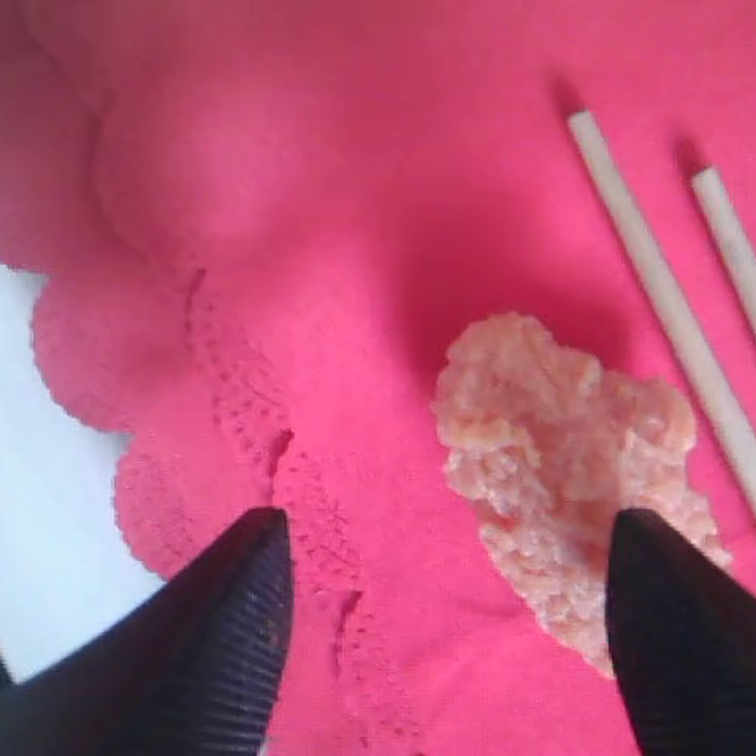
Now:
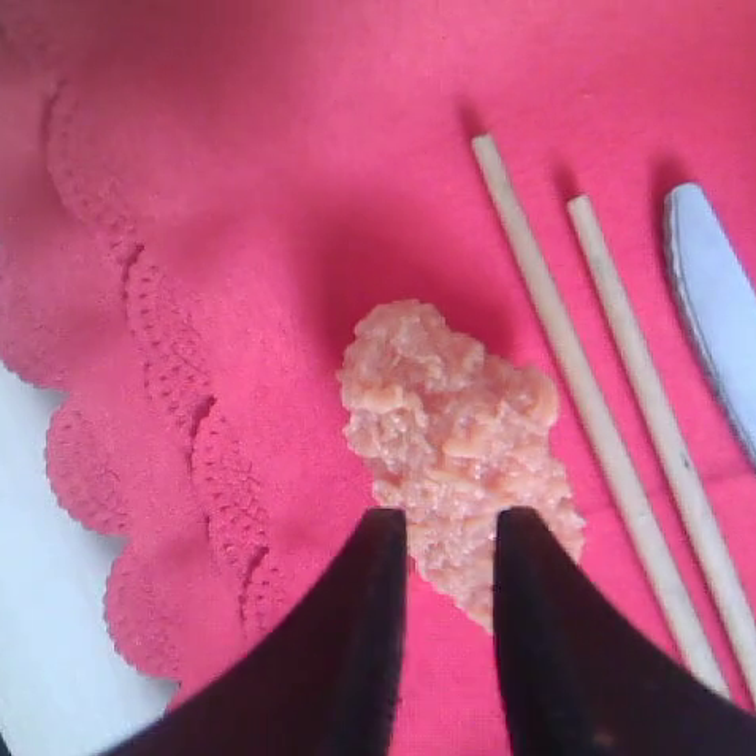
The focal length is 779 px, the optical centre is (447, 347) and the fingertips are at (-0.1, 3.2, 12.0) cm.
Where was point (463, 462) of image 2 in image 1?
[587, 505]
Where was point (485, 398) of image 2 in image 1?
[608, 427]
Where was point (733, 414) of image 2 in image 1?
out of view
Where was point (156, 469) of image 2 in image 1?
[233, 512]
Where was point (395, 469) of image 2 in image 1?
[505, 512]
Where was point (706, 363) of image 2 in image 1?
out of view
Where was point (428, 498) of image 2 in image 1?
[547, 547]
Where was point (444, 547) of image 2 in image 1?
[568, 599]
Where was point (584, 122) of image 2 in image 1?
[702, 84]
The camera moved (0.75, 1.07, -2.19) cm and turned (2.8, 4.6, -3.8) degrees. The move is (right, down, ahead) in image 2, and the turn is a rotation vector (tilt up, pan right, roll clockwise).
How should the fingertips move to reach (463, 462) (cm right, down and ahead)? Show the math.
Same point in image 1: (587, 505)
Lens distortion: small
With the camera's turn undone = (587, 505) rotated by (-2.8, -4.6, 3.8) degrees = (512, 550)
Disparity in y = 550 - 462 = 88 px
Pixels from centre = 550 - 347 = 203 px
Depth = (focal length * move down - pixels from centre * move ahead) / disparity = (779 * 1.07 - 203 * (-2.19)) / 88 = (833.53 - (-444.57)) / 88 = 1278.1 / 88 = 14.5 cm
Right of the camera = (x - centre x) * depth / focal length = (463 - 447) * 14.5 / 779 = 0.3 cm
Down from the camera = (y - centre y) * depth / focal length = (462 - 347) * 14.5 / 779 = 2.1 cm
From the fingertips = (right, down, depth) - fingertips = (0.3, 2.1, 14.5) - (-0.1, 3.2, 12.0) = (0.4, -1.1, 2.5) cm
Between the fingers? no
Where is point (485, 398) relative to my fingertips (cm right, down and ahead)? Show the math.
Same point in image 1: (608, 427)
Lens distortion: small
With the camera's turn undone = (608, 427) rotated by (-2.8, -4.6, 3.8) degrees = (538, 473)
Disparity in y = 473 - 398 = 75 px
Pixels from centre = 473 - 347 = 126 px
Depth = (focal length * move down - pixels from centre * move ahead) / disparity = (779 * 1.07 - 126 * (-2.19)) / 75 = (833.53 - (-275.94)) / 75 = 1109.47 / 75 = 14.8 cm
Right of the camera = (x - centre x) * depth / focal length = (485 - 447) * 14.8 / 779 = 0.7 cm
Down from the camera = (y - centre y) * depth / focal length = (398 - 347) * 14.8 / 779 = 1.0 cm
From the fingertips = (right, down, depth) - fingertips = (0.7, 1.0, 14.8) - (-0.1, 3.2, 12.0) = (0.8, -2.2, 2.8) cm
Between the fingers? no
